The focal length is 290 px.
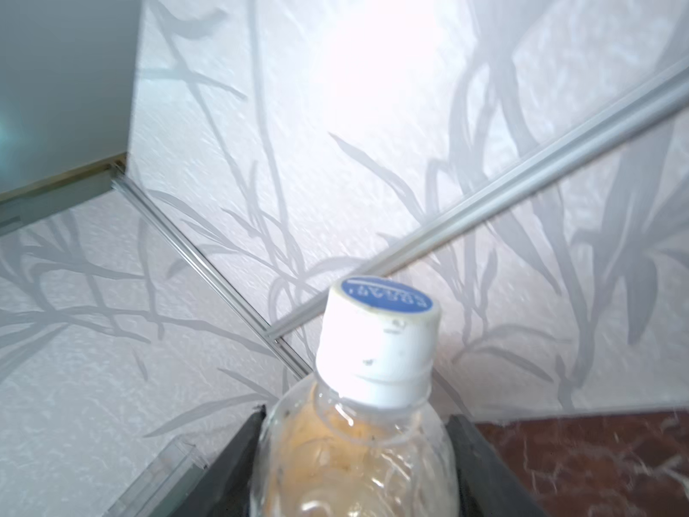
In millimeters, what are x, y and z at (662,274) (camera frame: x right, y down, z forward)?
(388, 18, 340)

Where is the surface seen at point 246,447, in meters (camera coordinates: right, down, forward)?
(-0.026, 0.047, 0.078)

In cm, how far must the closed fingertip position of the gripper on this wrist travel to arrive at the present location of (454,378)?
59.5

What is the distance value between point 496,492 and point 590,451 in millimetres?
535

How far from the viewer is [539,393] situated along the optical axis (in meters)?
0.517

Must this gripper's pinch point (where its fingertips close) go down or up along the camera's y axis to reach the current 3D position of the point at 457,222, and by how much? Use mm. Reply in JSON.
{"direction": "up", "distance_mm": 97}

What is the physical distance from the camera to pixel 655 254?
1.094 ft

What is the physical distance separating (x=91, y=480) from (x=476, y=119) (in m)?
0.881

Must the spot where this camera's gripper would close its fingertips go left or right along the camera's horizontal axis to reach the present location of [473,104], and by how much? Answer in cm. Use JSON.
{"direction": "right", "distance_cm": 15.3}

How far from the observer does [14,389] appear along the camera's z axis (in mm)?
560

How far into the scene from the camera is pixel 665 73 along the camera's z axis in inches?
9.80

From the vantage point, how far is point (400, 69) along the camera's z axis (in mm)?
362

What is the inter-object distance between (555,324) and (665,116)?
0.281 metres

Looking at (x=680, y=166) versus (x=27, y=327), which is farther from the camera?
(x=27, y=327)

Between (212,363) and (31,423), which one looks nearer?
(31,423)

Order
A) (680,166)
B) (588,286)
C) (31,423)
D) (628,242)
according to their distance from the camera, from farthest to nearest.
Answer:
1. (31,423)
2. (588,286)
3. (628,242)
4. (680,166)

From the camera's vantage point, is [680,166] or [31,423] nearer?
[680,166]

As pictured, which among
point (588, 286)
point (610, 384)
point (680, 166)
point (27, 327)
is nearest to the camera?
point (680, 166)

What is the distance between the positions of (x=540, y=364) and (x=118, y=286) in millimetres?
912

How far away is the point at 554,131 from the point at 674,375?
14.36 inches

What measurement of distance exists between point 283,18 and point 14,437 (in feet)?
2.637

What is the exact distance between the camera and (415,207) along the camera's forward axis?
452 millimetres

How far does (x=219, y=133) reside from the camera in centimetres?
56.0

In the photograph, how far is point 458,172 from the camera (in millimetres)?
393

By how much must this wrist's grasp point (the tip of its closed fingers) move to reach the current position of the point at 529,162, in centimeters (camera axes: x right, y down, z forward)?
(21.6, -15.6, 24.1)

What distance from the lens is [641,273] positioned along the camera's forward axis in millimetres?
350

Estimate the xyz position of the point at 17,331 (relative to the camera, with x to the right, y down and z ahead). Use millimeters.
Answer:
(-642, 135, 590)
